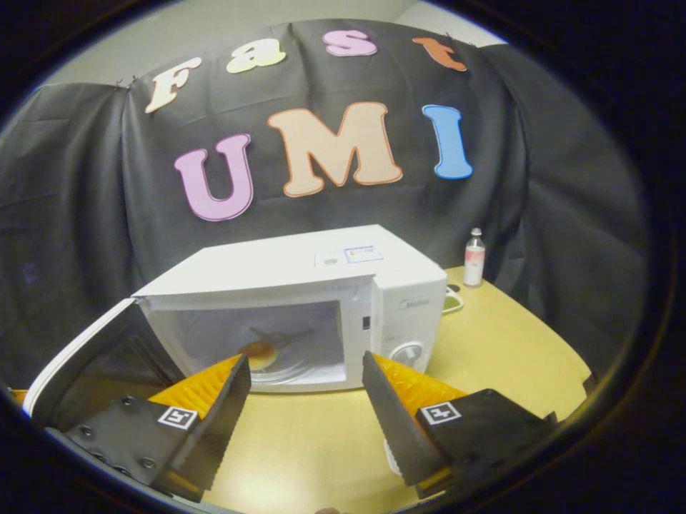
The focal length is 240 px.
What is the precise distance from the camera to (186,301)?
227mm

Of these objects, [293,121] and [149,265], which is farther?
[149,265]

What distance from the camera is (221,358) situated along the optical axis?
0.349 m

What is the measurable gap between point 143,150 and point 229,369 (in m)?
0.918

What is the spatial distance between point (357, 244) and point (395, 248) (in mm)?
64

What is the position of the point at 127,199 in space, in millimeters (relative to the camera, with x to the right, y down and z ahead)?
(-771, -257, 534)

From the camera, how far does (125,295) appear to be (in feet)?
1.855

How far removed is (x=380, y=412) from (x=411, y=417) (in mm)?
35

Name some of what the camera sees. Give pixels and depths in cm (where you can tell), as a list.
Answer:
- microwave oven [303, 306]
- black cloth wall [61, 200]
- small bottle [474, 257]: 59.3 cm
- yellow wooden desk [489, 343]: 38.3 cm

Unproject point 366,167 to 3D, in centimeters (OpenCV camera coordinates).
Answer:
(7.9, -29.9, 63.1)

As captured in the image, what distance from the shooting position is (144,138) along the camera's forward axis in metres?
0.483

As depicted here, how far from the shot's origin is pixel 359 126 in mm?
582

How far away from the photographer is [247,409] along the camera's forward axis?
28.1 cm

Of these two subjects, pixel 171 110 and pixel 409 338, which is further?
pixel 171 110

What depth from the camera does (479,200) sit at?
687 millimetres

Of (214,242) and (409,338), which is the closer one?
(409,338)

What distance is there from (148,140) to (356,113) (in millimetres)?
734

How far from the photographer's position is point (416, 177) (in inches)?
25.69
